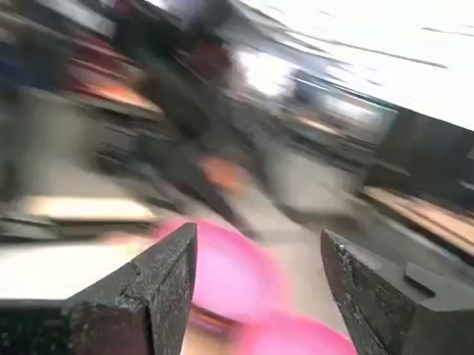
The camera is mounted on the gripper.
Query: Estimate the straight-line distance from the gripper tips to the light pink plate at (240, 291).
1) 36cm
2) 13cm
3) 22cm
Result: 1
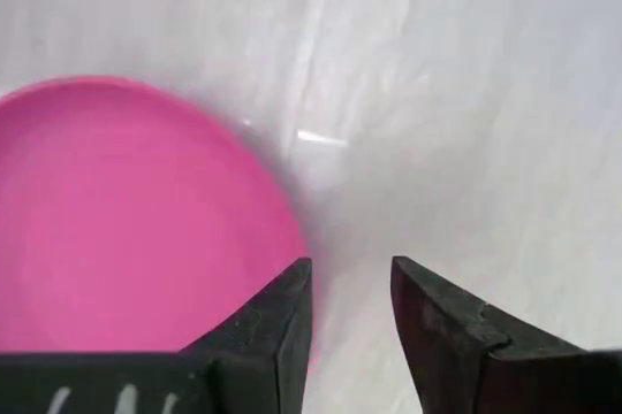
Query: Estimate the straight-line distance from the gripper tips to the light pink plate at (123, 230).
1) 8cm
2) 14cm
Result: 2
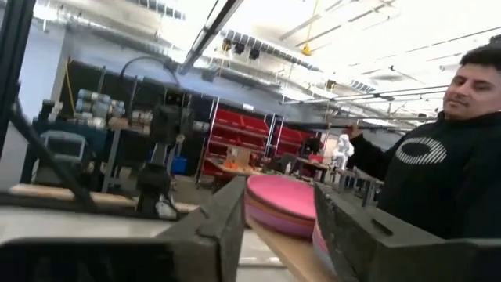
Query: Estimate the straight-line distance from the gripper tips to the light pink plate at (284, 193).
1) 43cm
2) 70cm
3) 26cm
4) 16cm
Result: 1
